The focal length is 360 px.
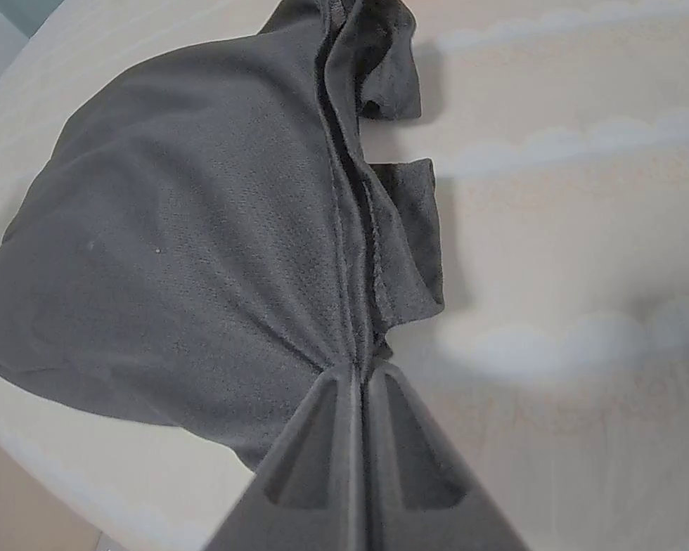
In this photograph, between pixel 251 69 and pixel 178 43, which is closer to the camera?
pixel 251 69

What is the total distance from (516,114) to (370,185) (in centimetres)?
7.5

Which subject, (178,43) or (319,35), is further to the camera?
(178,43)

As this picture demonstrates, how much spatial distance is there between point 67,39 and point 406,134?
2.381 ft

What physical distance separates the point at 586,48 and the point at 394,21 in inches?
3.73

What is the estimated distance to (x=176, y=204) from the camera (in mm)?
154

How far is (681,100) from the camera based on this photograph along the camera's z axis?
106 mm

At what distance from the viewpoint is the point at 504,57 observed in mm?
145

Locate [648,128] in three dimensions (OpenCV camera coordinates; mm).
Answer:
(123, -51, 110)

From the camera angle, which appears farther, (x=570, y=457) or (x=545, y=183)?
(x=545, y=183)

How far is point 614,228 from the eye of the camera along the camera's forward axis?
10.9cm

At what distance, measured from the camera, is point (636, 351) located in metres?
0.10

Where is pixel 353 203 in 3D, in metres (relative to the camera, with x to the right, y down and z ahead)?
(0.003, -0.024, 0.124)

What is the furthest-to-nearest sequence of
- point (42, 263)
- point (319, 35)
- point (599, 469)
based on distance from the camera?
point (42, 263) > point (319, 35) > point (599, 469)

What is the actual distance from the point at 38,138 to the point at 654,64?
56.3 cm

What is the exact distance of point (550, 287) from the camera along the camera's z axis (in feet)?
0.37

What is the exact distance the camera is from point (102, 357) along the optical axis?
0.16 meters

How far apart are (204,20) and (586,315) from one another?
14.21 inches

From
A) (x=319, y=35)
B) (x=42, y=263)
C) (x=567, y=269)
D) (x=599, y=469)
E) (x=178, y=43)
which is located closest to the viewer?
(x=599, y=469)

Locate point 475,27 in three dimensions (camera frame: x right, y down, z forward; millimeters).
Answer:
(71, -128, 156)

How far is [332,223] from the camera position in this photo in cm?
12.9

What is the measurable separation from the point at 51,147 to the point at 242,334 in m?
0.35

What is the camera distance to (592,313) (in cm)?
10.6
